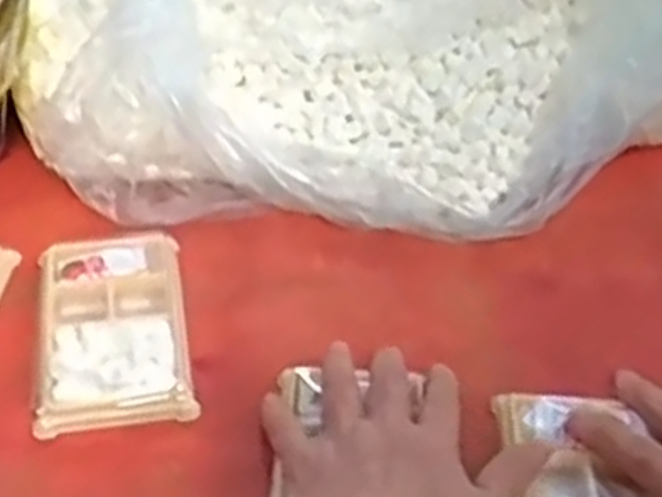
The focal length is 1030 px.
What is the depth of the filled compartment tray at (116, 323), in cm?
55.8
